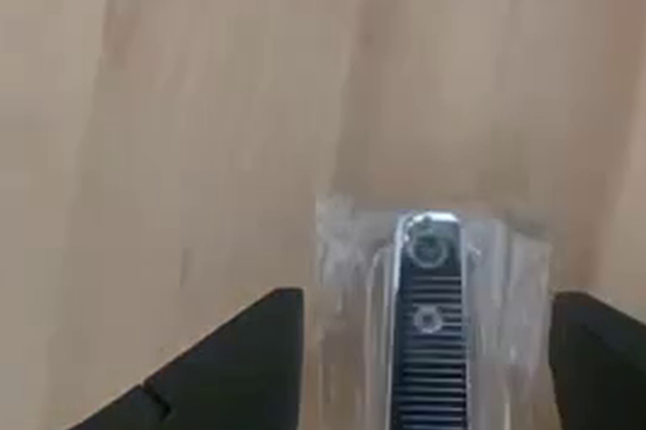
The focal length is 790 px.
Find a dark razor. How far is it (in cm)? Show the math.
Pixel: (426, 399)
Edge pixels: (389, 415), (467, 415)
Apparent size = 467 − 389 = 78 px
Real size ≈ 1.2 cm
Distance from the camera = focal length × real size ÷ apparent size = 790 × 1.2 ÷ 78 = 12.2 cm
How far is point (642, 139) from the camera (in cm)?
13.3
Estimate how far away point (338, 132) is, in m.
0.14
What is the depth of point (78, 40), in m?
0.14
